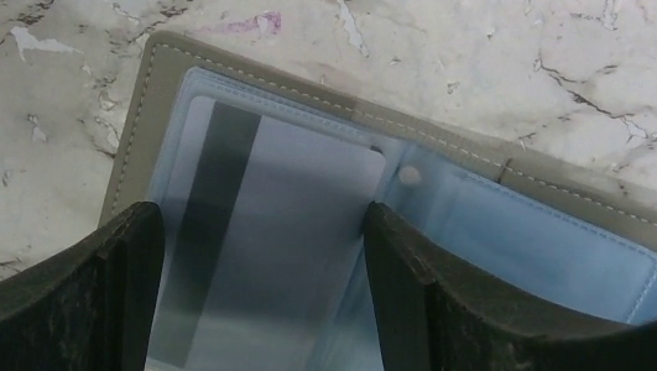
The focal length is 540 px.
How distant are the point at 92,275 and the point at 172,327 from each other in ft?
0.26

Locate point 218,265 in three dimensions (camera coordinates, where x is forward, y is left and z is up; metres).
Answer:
(0.159, 0.033, -0.023)

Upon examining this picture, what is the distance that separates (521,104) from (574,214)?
0.117 ft

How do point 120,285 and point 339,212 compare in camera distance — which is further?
point 339,212

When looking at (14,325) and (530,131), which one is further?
(530,131)

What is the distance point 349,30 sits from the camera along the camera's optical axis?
0.460ft

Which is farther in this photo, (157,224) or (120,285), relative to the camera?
(157,224)

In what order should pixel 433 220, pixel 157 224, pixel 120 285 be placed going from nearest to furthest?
pixel 120 285 → pixel 157 224 → pixel 433 220

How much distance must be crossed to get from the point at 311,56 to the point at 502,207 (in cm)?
6.8

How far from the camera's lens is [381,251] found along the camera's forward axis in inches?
4.89

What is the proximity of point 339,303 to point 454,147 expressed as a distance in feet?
0.19

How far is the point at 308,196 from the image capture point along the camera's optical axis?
0.498 feet

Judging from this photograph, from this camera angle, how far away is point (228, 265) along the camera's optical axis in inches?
6.26

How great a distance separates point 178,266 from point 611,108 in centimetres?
12.8

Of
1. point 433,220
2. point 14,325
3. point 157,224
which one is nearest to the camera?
point 14,325

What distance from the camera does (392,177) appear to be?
152mm

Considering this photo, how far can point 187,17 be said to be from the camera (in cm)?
13.9

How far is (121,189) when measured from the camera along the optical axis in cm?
15.6

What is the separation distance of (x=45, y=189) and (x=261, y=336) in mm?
80

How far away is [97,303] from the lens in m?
0.09

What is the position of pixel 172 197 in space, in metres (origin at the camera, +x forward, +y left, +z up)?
(0.152, 0.045, -0.003)

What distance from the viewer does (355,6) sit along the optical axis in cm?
13.8

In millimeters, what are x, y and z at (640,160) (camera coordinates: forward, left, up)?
(152, -84, 7)
